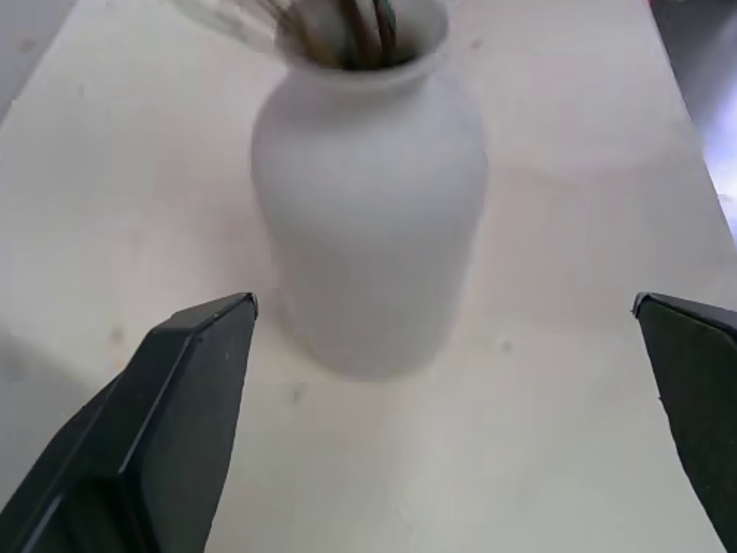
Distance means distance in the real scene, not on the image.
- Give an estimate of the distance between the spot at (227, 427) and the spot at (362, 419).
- Straight line: 152 millimetres.
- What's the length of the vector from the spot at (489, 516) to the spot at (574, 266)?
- Straight line: 119 millimetres.
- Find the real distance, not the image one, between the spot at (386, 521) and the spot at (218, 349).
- My estimate is 155 millimetres.
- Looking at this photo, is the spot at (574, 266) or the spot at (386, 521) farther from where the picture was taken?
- The spot at (574, 266) is farther.
